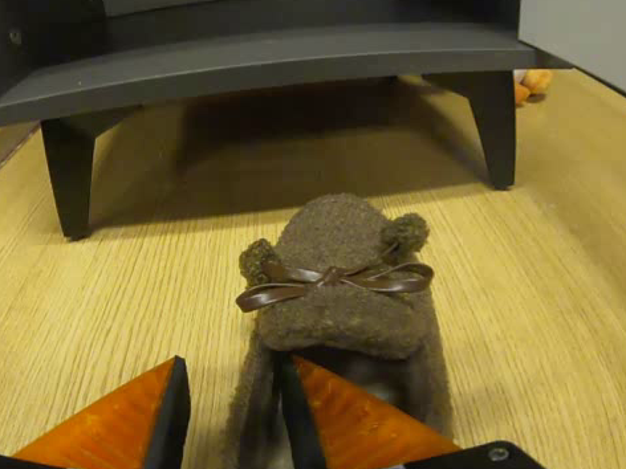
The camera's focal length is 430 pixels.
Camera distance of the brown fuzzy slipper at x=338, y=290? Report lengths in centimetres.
Roughly 14.2cm.
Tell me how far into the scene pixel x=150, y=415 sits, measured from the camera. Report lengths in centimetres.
I'd say 10.8cm.
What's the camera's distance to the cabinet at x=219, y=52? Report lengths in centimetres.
It's about 20.7cm away.
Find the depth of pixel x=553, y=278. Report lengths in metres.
That's 0.232m.
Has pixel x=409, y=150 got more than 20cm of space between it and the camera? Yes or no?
Yes.
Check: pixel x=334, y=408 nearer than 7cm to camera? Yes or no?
No.
